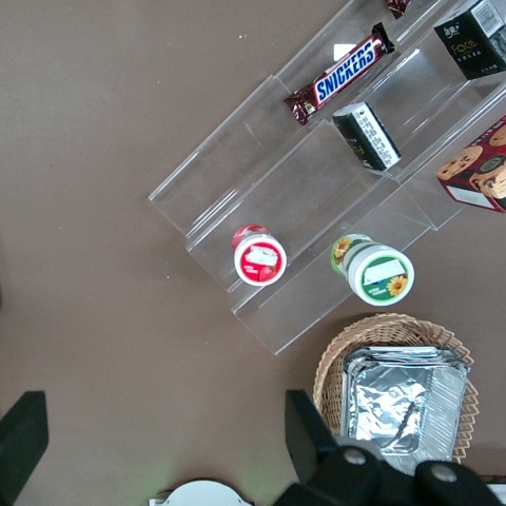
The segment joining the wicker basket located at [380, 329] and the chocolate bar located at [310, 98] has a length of fourteen inches.
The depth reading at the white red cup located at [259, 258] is sixteen inches.
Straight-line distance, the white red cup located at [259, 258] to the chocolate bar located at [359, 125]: seven inches.
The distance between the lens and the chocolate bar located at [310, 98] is nineteen inches.
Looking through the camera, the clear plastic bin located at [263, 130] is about twenty-two inches away.
